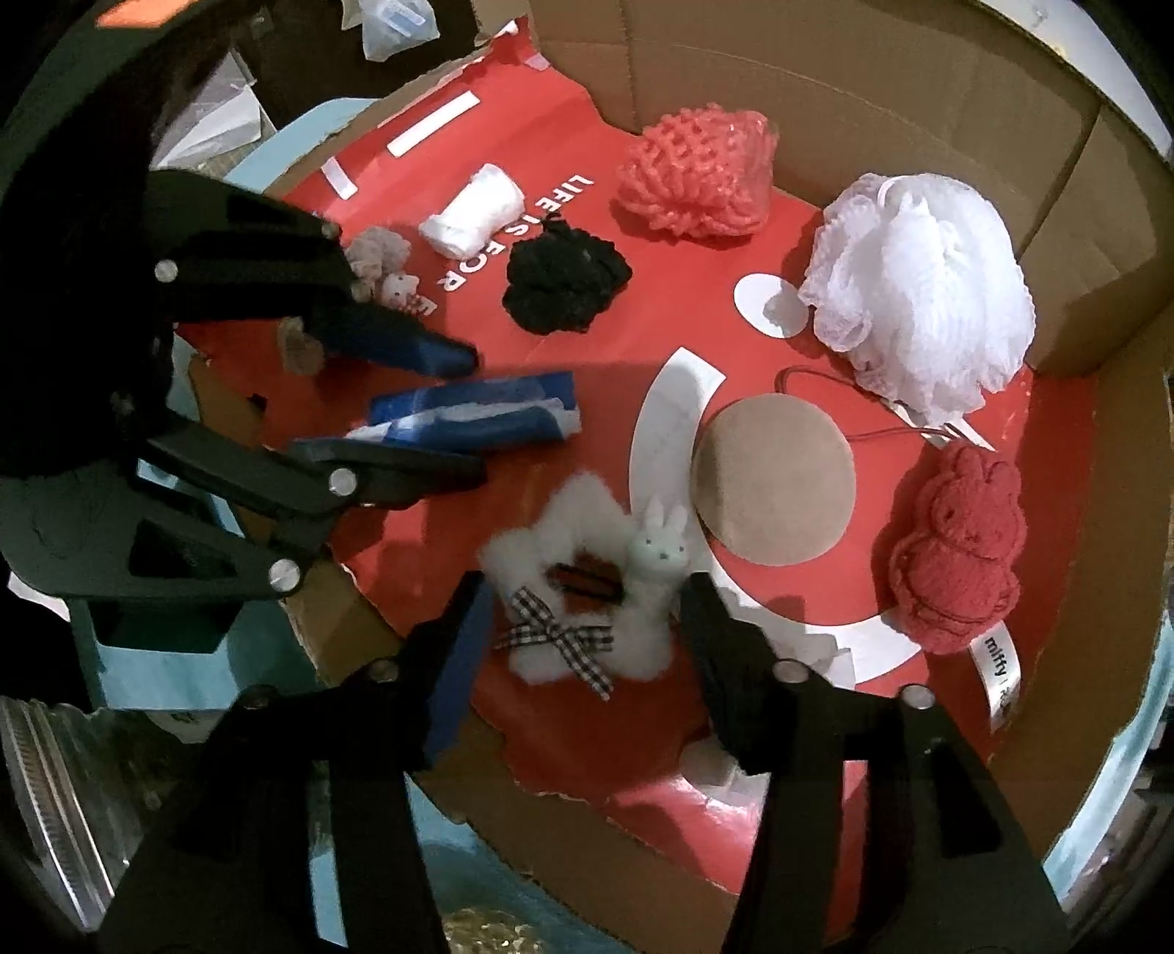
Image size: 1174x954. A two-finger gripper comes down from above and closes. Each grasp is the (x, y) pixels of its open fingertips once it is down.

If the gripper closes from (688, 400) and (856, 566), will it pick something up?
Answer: Yes

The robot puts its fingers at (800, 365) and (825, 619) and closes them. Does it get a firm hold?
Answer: No

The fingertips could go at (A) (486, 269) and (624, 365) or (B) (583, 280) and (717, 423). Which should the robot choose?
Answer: A

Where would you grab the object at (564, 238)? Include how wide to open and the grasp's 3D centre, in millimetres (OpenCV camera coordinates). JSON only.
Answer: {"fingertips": [[519, 350], [640, 257]], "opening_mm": 61, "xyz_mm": [0, -61, 157]}

